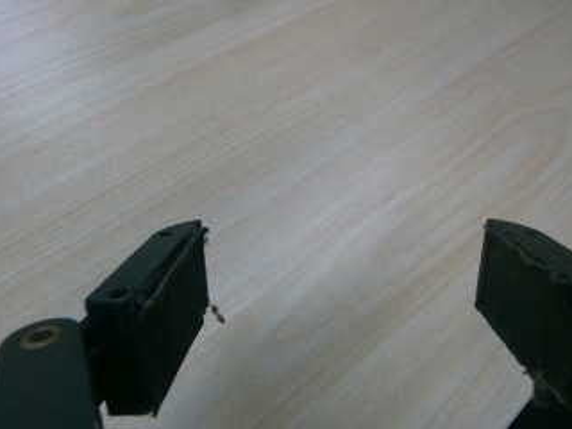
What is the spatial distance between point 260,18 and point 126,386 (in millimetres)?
190

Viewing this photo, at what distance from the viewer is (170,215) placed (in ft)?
0.486

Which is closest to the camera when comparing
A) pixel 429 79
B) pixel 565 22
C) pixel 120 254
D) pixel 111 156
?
pixel 120 254

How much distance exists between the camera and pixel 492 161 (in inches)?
6.44

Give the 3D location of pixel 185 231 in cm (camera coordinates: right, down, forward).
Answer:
(-2.3, 0.4, 9.1)

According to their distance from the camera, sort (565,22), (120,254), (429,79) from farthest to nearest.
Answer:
(565,22) > (429,79) > (120,254)

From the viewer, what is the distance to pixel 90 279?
0.136 m

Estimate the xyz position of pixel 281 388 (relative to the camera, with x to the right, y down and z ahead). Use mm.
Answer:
(-1, 54, 121)

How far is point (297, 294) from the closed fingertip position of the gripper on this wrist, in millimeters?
33

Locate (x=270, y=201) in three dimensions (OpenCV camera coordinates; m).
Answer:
(-0.006, -0.005, 0.152)

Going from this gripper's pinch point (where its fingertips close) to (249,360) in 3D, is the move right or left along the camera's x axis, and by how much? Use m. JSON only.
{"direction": "left", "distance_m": 0.029}

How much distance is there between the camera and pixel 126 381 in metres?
0.067

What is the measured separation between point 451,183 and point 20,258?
164 mm

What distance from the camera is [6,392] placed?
0.172 feet

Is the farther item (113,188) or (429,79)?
(429,79)

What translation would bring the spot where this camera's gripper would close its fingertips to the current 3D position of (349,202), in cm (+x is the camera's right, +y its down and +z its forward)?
(0.8, -1.2, 4.0)

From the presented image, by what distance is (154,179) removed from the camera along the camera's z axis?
0.155 m

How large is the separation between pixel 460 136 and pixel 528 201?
40 mm

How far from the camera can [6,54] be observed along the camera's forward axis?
0.186 meters

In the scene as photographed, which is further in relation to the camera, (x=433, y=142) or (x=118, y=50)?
(x=118, y=50)

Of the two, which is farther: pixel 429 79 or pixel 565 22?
pixel 565 22

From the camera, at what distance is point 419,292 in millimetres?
136

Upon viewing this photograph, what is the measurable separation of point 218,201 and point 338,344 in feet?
0.226

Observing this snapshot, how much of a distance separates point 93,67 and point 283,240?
0.404ft

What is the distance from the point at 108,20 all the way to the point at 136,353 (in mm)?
192

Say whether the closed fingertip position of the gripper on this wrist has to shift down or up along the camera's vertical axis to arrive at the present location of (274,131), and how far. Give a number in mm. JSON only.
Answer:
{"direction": "up", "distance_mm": 43}

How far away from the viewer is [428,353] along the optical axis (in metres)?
0.126
